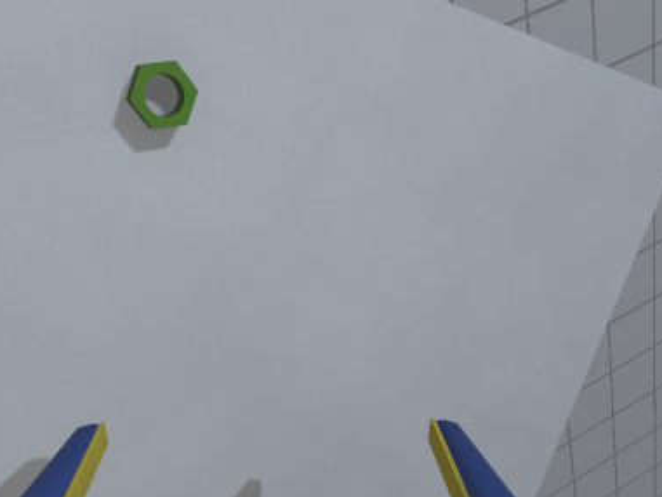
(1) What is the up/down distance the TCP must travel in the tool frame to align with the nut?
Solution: up by 6.7 centimetres
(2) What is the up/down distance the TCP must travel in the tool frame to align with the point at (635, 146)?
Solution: up by 4.7 centimetres
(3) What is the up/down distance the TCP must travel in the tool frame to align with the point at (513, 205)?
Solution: up by 3.2 centimetres
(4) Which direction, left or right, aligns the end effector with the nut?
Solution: left
